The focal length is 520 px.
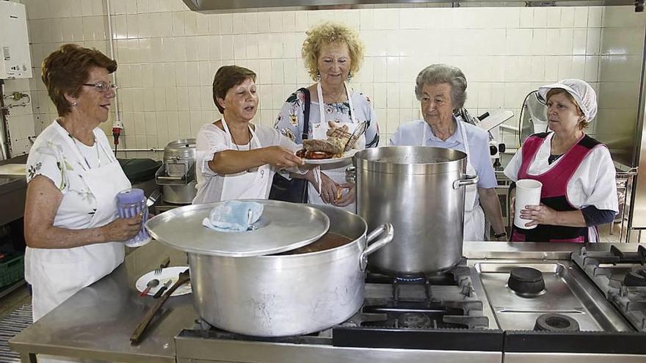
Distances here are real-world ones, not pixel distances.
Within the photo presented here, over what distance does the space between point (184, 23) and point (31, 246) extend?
2904 mm

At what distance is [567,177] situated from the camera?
6.53 feet

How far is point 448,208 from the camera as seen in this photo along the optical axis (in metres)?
1.35

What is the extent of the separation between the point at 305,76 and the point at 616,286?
10.2ft

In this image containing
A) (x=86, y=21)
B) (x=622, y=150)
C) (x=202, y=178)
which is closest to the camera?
(x=202, y=178)

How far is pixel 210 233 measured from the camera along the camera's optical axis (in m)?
1.15

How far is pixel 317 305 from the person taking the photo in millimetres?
1102

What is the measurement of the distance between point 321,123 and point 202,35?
6.77 feet

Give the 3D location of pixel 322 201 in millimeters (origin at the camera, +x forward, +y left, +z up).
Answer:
(2592, 2, -99)

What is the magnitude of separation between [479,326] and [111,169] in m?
1.37

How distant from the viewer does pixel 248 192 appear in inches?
90.6

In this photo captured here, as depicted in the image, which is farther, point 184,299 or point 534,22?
point 534,22

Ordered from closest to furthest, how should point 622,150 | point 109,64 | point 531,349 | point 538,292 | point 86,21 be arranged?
point 531,349 < point 538,292 < point 109,64 < point 622,150 < point 86,21

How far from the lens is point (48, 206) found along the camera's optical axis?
5.36ft

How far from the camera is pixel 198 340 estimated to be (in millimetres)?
1148

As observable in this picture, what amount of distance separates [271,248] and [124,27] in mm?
3831

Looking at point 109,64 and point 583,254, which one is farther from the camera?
point 109,64

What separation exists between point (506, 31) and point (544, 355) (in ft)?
10.8

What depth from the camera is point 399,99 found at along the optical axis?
4.05 metres

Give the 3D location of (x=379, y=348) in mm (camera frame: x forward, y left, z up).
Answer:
(1116, -121, -361)

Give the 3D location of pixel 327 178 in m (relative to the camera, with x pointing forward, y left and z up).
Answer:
(2.44, -0.02, 0.01)

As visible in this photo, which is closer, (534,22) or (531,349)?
(531,349)

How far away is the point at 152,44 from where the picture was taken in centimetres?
425
